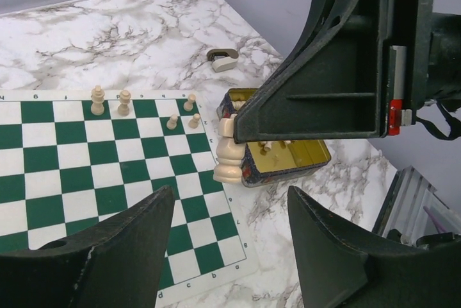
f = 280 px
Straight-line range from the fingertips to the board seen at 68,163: 32.0 centimeters.
